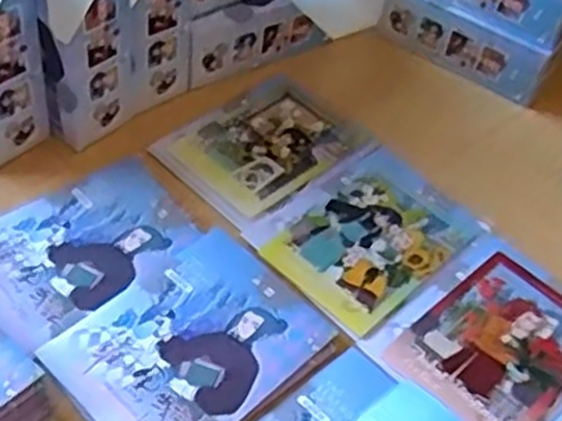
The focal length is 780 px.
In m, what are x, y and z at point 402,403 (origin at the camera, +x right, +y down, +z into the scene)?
(0.060, 0.095, 0.387)

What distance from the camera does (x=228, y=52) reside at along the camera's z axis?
0.620m

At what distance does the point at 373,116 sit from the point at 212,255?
0.202 meters

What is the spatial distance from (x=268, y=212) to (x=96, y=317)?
142 mm

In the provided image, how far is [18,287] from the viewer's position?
47.9cm

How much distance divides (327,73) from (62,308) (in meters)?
0.306

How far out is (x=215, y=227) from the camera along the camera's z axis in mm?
524

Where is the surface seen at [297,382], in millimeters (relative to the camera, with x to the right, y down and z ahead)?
(10, 99, 453)

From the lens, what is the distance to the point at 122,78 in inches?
22.11

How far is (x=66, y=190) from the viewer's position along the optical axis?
21.12 inches

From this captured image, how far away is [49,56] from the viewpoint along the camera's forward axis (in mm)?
518

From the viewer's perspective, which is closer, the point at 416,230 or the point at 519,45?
the point at 416,230

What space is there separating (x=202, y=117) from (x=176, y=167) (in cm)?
5.6

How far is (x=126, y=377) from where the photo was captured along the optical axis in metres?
0.438

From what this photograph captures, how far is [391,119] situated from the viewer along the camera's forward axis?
2.070 feet

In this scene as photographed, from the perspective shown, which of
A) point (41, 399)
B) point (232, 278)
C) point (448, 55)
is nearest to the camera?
point (41, 399)

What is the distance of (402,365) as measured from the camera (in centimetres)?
47.0

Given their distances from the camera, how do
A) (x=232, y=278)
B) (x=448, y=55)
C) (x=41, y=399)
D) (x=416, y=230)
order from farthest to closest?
1. (x=448, y=55)
2. (x=416, y=230)
3. (x=232, y=278)
4. (x=41, y=399)

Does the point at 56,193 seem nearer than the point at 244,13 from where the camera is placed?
Yes

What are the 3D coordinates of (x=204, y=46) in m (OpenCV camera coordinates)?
(-0.059, -0.126, 0.602)

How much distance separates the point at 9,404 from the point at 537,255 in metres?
0.355

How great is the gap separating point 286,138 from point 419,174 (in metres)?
0.103

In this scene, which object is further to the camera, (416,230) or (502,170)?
(502,170)
